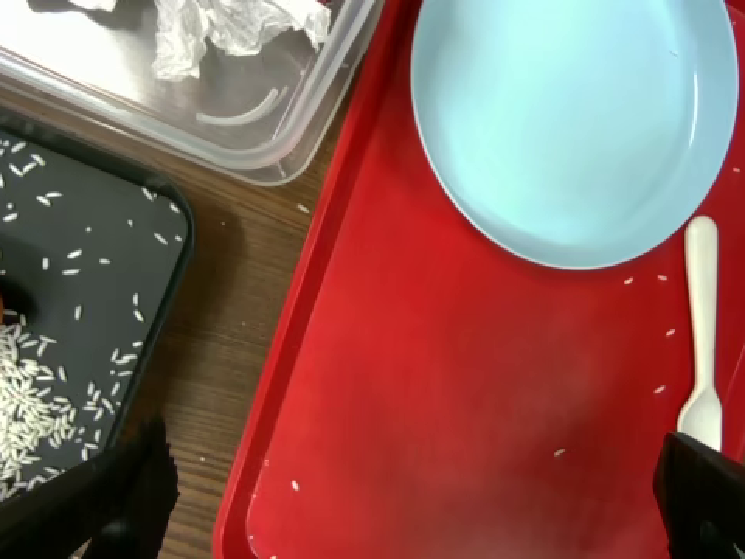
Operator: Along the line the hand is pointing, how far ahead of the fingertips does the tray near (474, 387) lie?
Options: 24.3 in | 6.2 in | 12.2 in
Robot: 6.2 in
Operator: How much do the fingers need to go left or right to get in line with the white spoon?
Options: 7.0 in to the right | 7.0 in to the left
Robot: 7.0 in to the right
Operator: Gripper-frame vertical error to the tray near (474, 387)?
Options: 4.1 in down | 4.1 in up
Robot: 4.1 in down
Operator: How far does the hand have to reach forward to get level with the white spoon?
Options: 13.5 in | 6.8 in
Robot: 6.8 in
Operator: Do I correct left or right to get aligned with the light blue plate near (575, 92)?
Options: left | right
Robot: right
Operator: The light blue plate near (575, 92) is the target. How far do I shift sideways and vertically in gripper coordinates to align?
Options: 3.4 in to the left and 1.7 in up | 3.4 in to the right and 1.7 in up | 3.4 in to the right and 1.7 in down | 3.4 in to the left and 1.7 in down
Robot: 3.4 in to the right and 1.7 in up
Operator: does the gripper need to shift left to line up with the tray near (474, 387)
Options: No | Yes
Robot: No
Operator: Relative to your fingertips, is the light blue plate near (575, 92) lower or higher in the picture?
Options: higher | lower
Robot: higher
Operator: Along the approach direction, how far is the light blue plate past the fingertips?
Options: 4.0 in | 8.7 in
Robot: 8.7 in
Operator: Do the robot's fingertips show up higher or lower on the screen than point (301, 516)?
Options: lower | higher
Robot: higher
